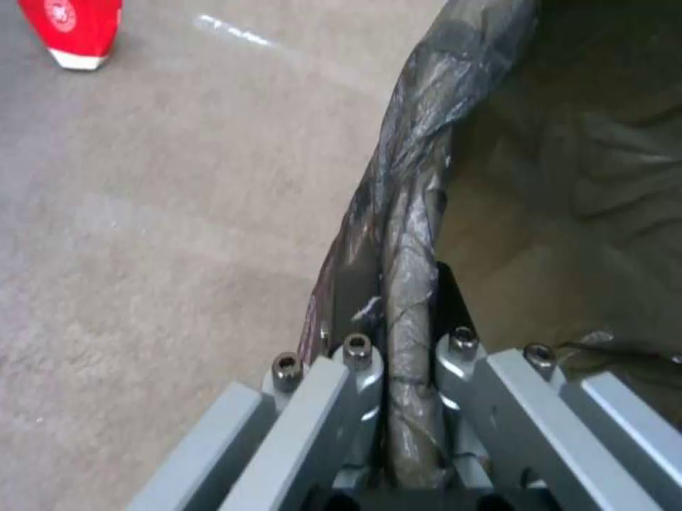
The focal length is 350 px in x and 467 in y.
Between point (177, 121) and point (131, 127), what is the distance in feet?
0.222

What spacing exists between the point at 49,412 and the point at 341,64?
67.5cm

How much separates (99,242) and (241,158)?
0.220 meters

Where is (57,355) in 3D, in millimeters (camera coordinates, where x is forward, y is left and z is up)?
(360, 296, -74)

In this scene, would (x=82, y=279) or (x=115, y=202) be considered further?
(x=115, y=202)

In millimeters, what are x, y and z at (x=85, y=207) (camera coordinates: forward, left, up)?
(448, 332, 52)

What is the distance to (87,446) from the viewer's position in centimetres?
33.2

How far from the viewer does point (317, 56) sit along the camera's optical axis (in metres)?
0.757

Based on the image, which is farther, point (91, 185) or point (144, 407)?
point (91, 185)

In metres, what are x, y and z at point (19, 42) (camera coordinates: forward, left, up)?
(0.544, 0.506, 0.257)

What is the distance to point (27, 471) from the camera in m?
0.311

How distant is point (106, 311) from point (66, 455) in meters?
0.117

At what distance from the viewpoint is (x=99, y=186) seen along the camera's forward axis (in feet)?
1.535

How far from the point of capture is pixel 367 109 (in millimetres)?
715

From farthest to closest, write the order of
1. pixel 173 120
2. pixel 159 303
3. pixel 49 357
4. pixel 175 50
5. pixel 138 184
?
pixel 175 50 → pixel 173 120 → pixel 138 184 → pixel 159 303 → pixel 49 357

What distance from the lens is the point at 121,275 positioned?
0.420 m

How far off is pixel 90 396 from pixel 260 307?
192mm

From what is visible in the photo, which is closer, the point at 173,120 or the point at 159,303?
the point at 159,303

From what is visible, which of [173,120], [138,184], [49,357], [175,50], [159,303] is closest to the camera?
[49,357]

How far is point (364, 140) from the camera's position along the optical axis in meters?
0.669

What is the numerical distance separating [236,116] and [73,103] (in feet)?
0.775

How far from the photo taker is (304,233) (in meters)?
0.535

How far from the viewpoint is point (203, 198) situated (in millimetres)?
507
